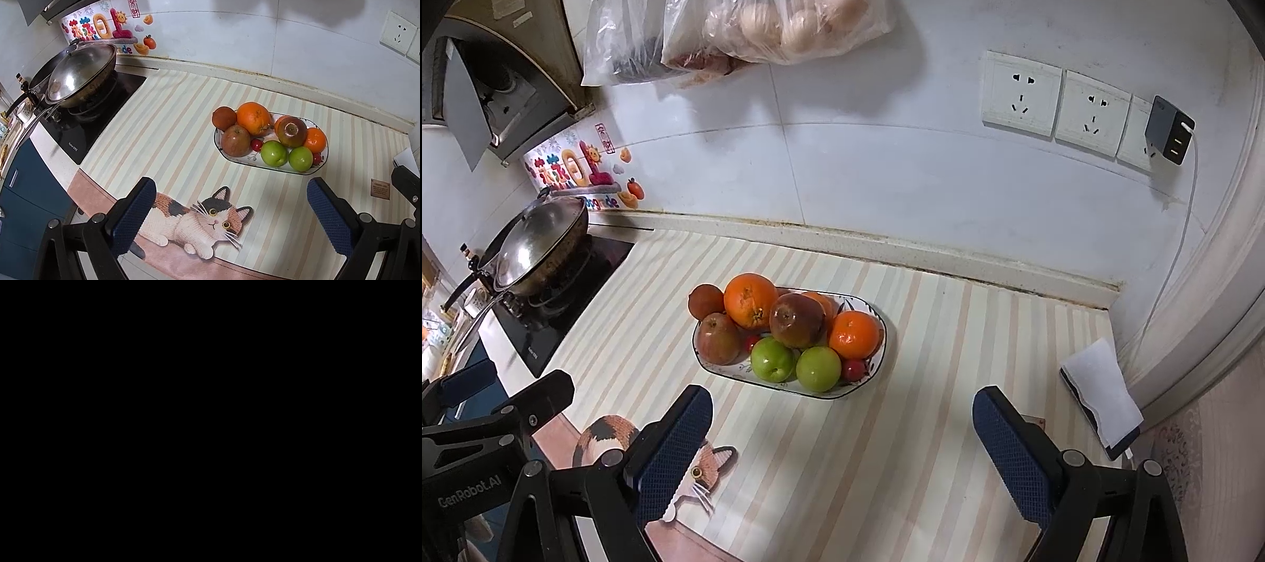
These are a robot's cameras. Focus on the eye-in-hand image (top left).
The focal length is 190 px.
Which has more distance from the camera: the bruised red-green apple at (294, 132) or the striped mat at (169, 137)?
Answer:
striped mat
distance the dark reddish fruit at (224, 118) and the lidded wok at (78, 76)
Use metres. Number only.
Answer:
0.462
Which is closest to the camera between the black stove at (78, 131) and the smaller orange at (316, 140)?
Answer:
smaller orange
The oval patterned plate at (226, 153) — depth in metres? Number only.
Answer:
0.398
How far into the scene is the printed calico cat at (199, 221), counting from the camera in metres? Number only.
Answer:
0.335
